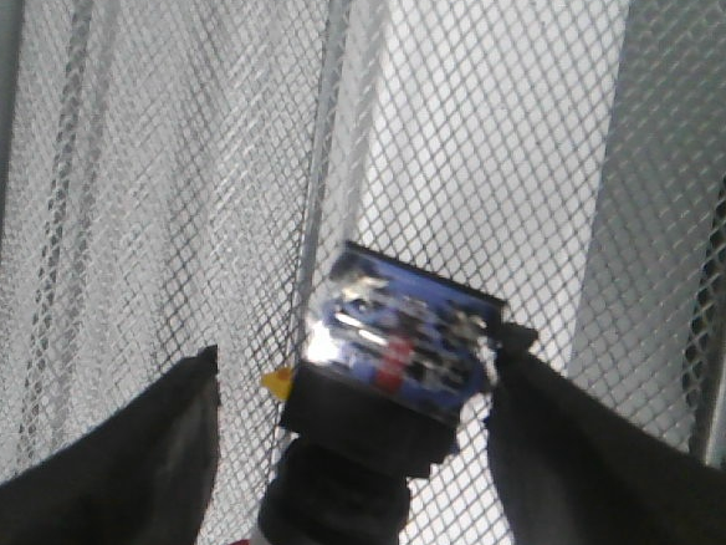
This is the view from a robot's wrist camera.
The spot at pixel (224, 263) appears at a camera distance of 252 millimeters.
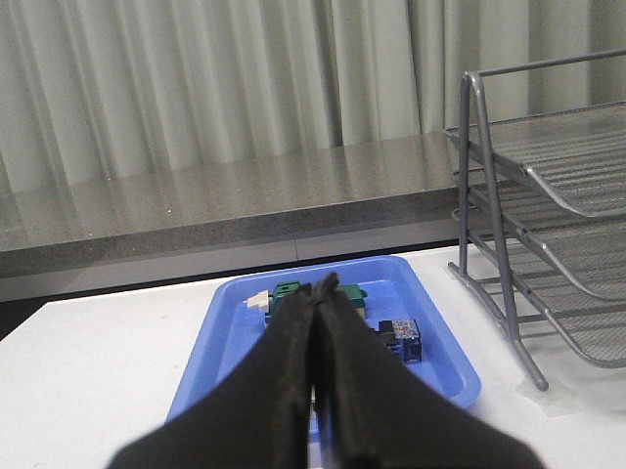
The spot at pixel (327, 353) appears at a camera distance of 95 millimeters.
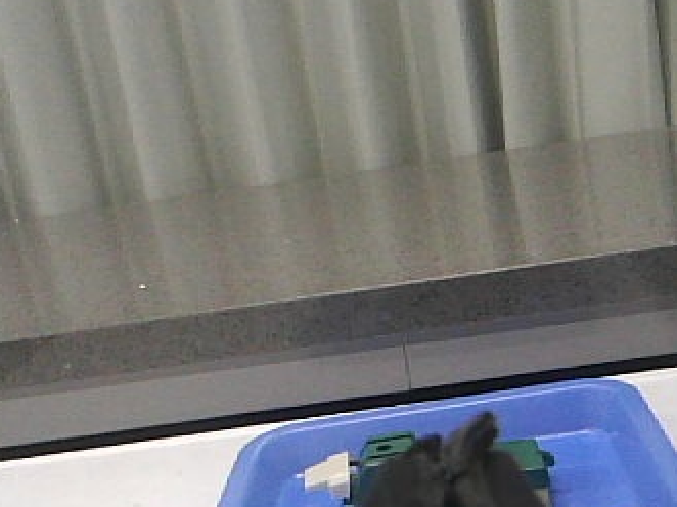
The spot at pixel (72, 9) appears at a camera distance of 1364 millimeters.
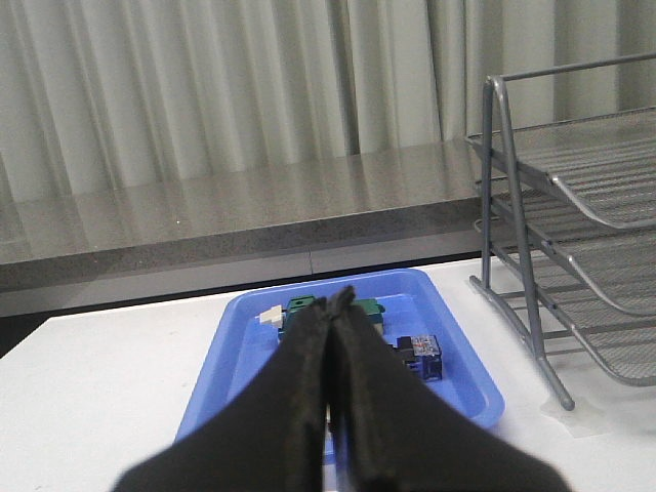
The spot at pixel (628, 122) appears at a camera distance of 655 millimeters.
